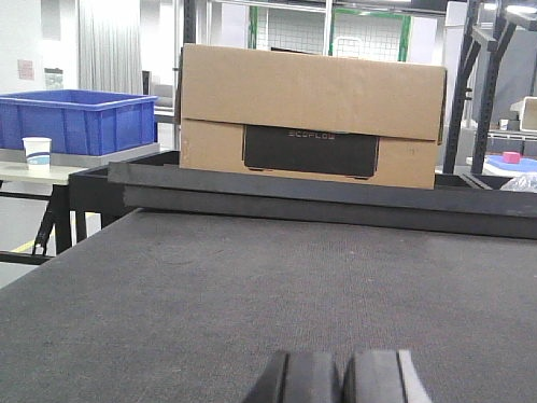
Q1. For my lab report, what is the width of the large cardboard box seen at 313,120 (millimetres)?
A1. 210

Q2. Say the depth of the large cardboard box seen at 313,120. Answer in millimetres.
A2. 924

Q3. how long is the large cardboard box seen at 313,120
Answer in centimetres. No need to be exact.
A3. 45

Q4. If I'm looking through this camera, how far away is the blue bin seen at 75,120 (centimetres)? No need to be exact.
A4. 144

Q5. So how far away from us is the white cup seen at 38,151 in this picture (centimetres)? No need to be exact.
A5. 139

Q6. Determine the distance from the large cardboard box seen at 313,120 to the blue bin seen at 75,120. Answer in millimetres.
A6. 840

